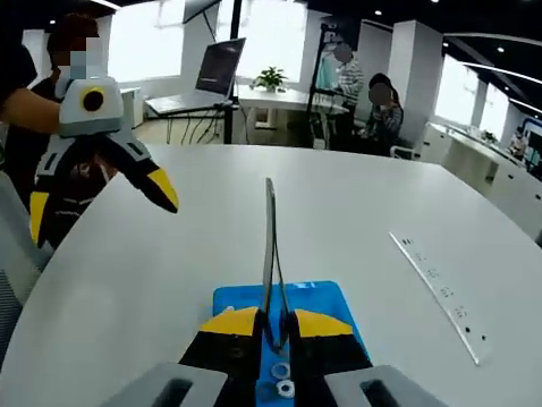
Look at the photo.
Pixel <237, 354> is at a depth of 6.8 cm.
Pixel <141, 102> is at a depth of 370.7 cm.
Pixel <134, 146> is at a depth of 22.7 cm.
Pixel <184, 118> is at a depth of 410.5 cm.
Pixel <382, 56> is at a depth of 363.5 cm.
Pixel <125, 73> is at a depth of 352.5 cm.
